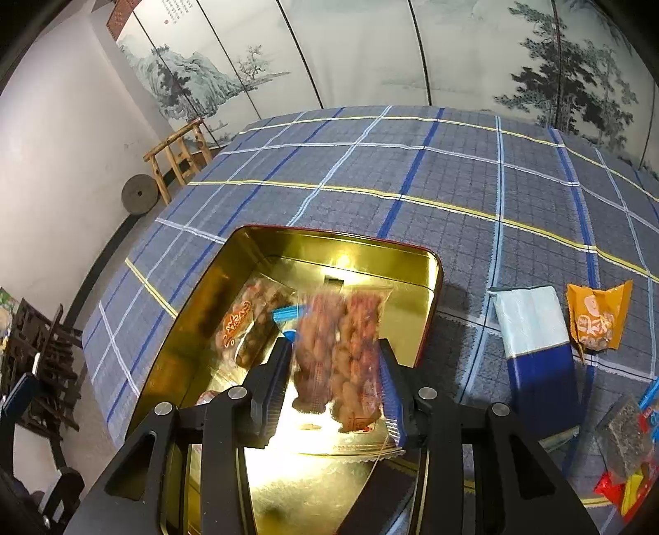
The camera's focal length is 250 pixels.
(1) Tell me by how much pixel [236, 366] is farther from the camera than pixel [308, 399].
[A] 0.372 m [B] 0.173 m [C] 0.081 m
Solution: C
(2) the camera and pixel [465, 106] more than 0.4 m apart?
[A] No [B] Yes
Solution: B
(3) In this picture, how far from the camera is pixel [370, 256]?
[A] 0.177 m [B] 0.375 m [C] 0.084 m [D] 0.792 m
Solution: A
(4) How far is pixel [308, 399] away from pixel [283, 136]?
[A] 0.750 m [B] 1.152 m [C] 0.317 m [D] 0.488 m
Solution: D
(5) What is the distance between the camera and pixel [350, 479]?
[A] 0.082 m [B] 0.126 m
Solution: B
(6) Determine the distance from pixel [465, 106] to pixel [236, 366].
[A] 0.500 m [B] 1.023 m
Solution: B
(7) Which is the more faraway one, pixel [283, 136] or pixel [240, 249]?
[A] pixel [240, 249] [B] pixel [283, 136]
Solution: B
